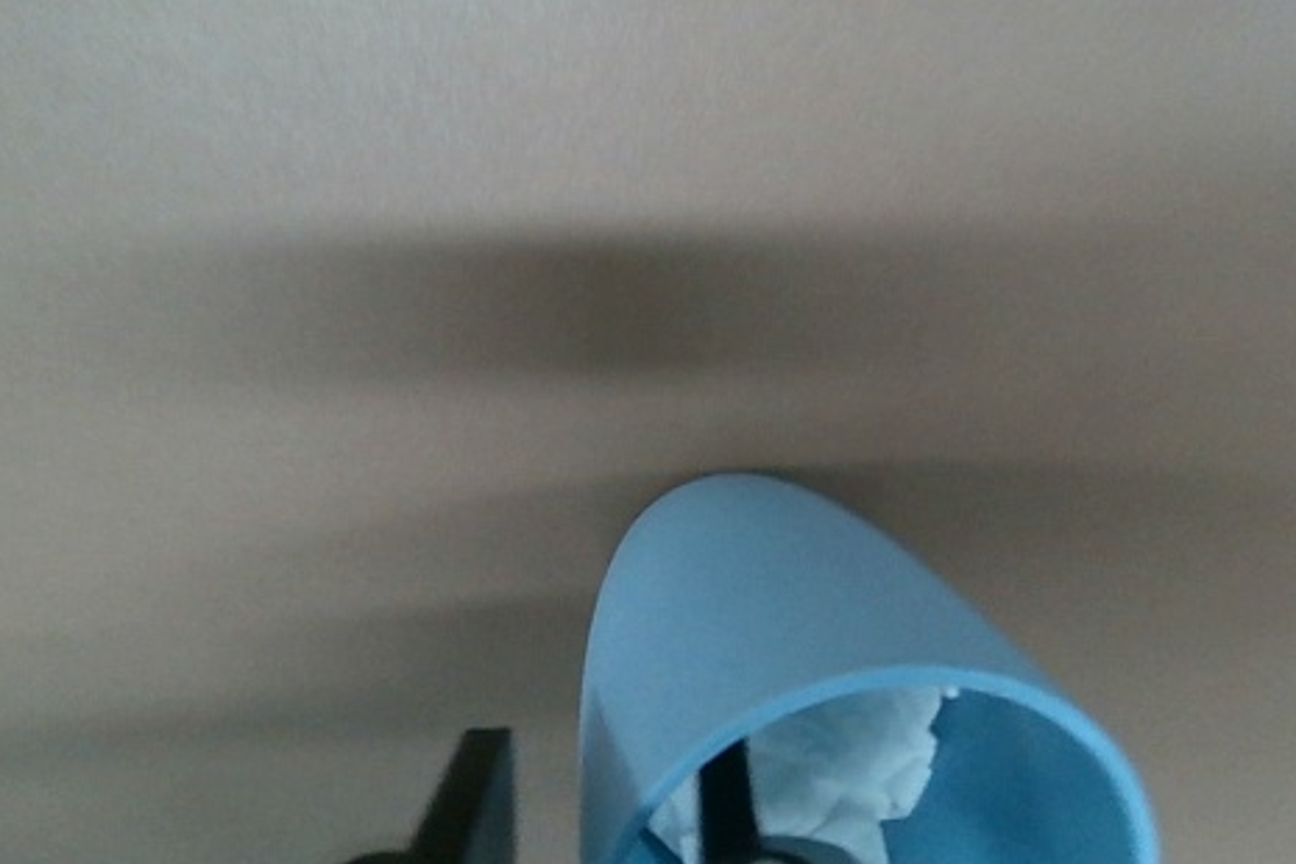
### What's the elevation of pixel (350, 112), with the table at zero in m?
0.00 metres

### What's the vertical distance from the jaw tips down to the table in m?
0.07 metres

